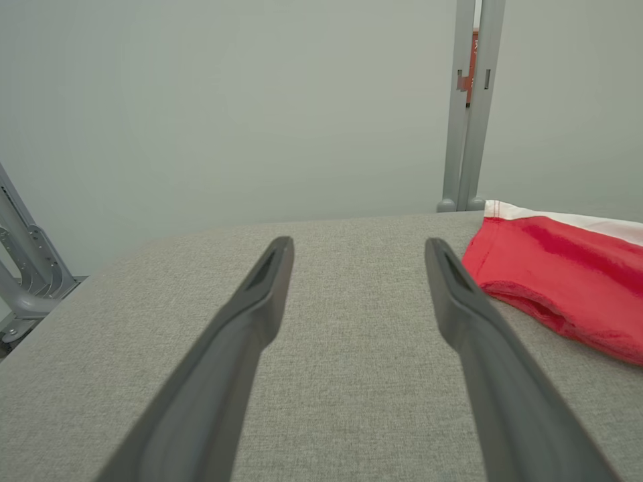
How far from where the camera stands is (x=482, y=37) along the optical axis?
1.730 feet

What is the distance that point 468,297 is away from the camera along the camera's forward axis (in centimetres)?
7.8

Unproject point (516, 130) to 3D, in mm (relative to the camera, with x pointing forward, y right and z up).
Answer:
(605, 385, 220)

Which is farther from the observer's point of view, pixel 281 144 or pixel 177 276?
pixel 281 144

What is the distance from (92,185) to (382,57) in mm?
672

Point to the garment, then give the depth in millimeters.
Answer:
(624,308), 215 millimeters

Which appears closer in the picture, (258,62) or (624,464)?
(624,464)

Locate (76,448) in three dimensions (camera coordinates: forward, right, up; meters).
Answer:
(0.214, -0.154, -0.131)

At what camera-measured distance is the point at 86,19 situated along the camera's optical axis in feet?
1.86

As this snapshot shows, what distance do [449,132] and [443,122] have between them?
0.93 inches

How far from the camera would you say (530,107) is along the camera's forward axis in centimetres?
57.8

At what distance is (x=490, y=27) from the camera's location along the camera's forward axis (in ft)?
1.70

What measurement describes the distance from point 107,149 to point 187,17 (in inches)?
12.68

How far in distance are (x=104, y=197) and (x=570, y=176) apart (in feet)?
3.37

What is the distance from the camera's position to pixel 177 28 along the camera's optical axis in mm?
565

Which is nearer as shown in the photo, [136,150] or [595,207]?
[595,207]

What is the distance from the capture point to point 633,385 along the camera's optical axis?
0.19 metres

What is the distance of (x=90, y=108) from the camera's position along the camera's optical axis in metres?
0.66
